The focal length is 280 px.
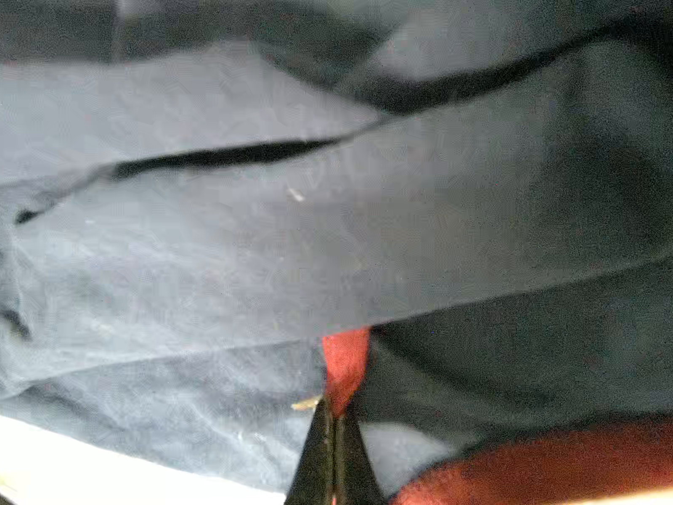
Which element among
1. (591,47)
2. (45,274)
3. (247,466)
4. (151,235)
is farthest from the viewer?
(247,466)

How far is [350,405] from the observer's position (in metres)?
0.10

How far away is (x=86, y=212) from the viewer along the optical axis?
0.08 m

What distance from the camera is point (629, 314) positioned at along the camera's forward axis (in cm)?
6.9

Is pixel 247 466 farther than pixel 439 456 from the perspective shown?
Yes

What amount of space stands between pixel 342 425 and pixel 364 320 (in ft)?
0.09

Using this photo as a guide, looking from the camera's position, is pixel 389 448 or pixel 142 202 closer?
pixel 142 202

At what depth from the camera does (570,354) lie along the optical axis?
0.248ft

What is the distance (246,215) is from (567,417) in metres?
0.10

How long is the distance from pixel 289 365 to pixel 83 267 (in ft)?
0.24

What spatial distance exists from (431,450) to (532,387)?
40 mm

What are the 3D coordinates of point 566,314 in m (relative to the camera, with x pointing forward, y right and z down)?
(0.073, 0.060, 0.015)

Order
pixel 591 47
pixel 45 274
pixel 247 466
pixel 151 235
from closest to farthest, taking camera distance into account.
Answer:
1. pixel 591 47
2. pixel 151 235
3. pixel 45 274
4. pixel 247 466

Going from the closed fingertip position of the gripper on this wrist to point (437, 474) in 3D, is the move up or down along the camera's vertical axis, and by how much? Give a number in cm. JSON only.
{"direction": "down", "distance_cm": 2.2}

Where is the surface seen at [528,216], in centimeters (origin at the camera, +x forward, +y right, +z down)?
(6.7, 4.6, -0.8)

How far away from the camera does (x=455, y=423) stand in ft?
0.30

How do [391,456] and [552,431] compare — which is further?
[391,456]

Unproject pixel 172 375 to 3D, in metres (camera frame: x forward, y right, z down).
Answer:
(0.113, -0.065, 0.046)

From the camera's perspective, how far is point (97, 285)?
9.2 cm

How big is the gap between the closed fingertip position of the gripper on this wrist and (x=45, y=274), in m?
0.11

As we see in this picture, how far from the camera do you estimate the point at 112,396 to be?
0.13 m

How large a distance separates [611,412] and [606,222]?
5.1cm

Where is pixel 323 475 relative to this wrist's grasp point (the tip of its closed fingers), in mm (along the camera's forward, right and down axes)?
(-29, -3, -2)

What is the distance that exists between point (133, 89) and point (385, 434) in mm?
121

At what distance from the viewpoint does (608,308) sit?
70 millimetres

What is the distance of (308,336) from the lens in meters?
0.09

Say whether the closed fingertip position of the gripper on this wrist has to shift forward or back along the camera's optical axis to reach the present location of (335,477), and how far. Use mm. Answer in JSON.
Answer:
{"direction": "back", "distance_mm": 28}
